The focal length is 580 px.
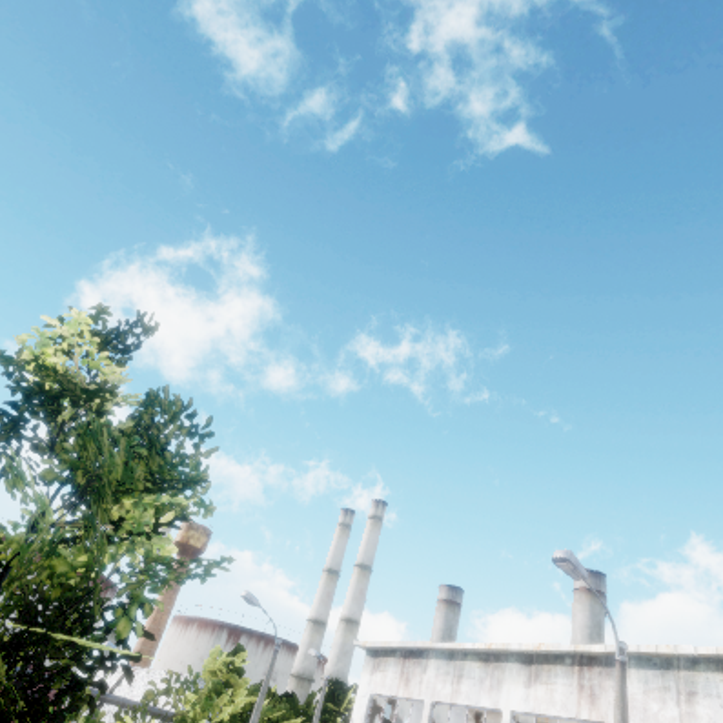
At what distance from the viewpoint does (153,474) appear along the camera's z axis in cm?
749

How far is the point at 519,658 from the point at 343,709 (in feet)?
93.1

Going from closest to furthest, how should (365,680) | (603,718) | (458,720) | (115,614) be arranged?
(115,614)
(603,718)
(365,680)
(458,720)

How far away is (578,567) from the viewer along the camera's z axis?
13083 millimetres

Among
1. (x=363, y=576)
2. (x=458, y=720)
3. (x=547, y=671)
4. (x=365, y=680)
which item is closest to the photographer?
(x=547, y=671)

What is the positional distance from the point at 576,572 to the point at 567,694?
8126mm

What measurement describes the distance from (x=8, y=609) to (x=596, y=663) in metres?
18.4

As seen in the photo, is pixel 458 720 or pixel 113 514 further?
pixel 458 720

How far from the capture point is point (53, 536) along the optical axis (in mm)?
5629

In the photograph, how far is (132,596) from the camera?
19.1 feet

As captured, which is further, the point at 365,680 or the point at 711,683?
the point at 365,680

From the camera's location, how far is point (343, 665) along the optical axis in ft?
204

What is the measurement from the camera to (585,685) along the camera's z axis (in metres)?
18.0

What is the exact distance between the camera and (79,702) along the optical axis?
5338 millimetres

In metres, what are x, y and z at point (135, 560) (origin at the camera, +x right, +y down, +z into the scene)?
(-2.30, 2.07, 6.01)

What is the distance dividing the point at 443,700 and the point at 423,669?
1817mm

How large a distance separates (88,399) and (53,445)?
78 cm

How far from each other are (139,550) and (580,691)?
1709cm

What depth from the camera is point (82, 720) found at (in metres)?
6.00

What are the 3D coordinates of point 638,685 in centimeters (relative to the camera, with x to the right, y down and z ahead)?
(822, 969, 1678)

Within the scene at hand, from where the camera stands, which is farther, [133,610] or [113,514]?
[113,514]

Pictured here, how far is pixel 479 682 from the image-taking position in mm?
21341

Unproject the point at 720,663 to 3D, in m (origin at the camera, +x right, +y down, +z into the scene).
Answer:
(9.80, 8.33, 15.38)
